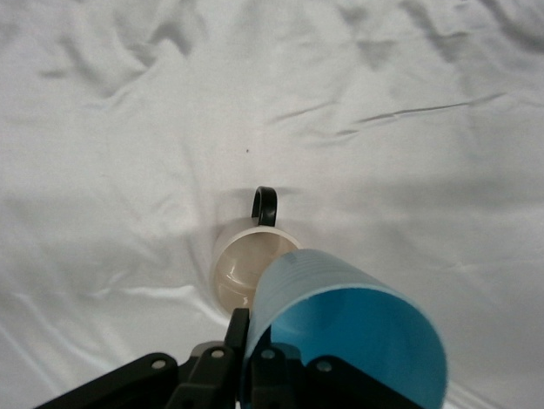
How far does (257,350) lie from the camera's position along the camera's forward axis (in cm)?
12.2

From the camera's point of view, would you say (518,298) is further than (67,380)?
Yes

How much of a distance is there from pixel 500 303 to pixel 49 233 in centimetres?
56.1

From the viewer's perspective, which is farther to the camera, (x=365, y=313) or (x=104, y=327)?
(x=104, y=327)

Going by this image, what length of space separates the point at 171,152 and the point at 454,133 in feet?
1.089

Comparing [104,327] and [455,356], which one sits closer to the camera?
[104,327]

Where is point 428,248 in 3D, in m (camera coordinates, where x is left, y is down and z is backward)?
(-0.197, 0.055, -0.420)

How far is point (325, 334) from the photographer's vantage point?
0.202 metres

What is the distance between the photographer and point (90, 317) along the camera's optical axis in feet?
1.206

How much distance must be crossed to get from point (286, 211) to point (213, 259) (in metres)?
0.099

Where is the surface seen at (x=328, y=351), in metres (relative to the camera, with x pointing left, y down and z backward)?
(-0.033, 0.085, -0.194)

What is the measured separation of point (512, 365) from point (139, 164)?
559mm

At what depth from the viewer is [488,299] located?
17.52 inches

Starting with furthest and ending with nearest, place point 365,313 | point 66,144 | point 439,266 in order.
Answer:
point 439,266 → point 66,144 → point 365,313

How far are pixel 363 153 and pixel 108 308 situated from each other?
336mm

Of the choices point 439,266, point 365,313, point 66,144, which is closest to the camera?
point 365,313

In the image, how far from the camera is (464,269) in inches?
17.05

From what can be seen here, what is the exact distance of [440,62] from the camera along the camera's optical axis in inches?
15.38

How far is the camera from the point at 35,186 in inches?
13.49

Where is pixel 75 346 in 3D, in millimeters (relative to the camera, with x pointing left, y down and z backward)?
(219, 158, -369)

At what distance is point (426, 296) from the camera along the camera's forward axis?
42.9cm

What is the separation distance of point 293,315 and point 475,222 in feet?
1.096

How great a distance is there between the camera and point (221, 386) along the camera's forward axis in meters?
0.096
